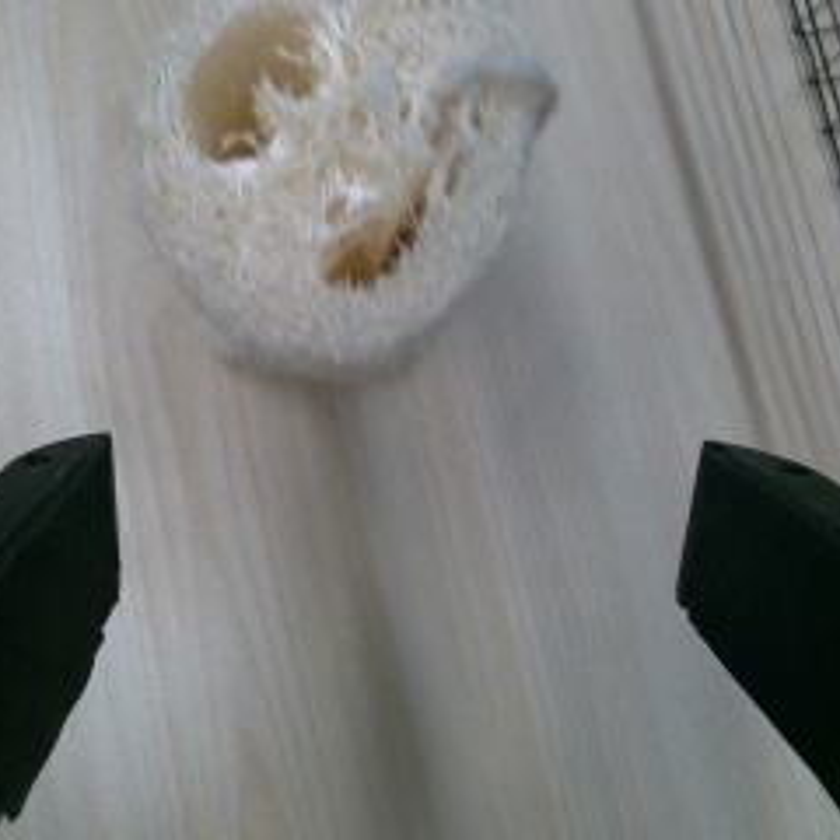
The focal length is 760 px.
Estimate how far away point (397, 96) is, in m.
0.101
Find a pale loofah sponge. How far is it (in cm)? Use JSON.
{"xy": [344, 117], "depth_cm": 10.3}
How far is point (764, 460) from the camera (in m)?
0.089
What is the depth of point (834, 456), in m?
0.186
